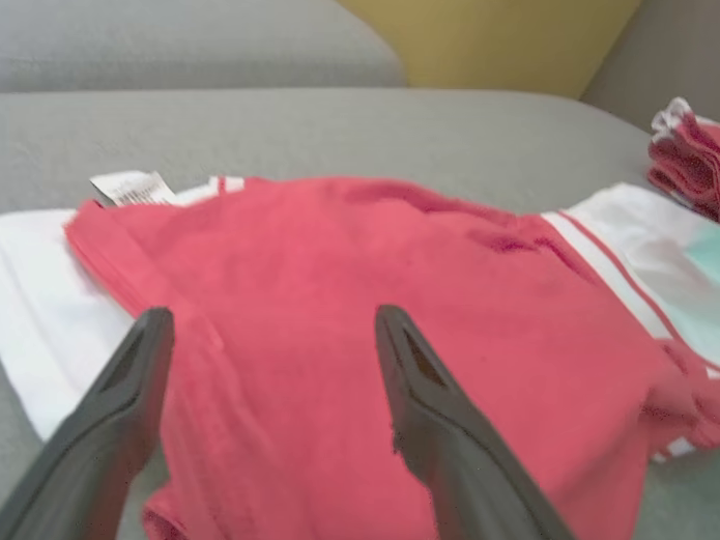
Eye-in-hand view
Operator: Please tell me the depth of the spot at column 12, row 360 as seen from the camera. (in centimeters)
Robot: Maybe 14.9 cm.
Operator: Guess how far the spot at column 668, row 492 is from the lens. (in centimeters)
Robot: It's roughly 22.5 cm from the lens.
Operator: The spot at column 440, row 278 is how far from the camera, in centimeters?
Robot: Approximately 21.7 cm.
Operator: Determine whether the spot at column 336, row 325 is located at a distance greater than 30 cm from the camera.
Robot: No.
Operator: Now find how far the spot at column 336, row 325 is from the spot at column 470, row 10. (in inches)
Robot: About 24.7 in apart.
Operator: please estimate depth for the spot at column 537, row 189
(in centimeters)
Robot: I'd estimate 38.1 cm.
